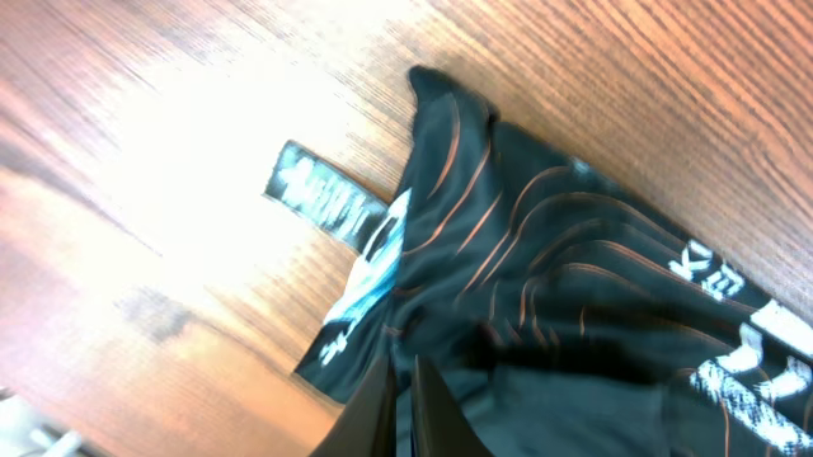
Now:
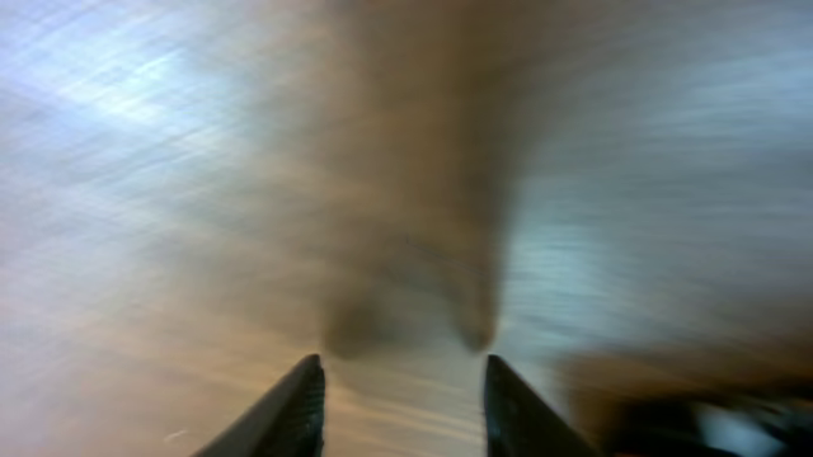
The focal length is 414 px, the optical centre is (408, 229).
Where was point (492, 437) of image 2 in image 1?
on the gripper
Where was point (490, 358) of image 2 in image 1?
on the gripper
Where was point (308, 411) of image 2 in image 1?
on the gripper
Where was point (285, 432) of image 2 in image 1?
on the gripper
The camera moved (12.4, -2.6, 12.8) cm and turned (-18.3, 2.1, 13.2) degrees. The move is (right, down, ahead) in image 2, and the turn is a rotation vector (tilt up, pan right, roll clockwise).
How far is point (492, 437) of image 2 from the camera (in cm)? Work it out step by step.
In image 1: it moves with the camera, so can't triangulate
Depth ≈ 8.5 cm
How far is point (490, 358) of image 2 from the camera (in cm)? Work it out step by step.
In image 1: it moves with the camera, so can't triangulate
Depth ≈ 9.0 cm
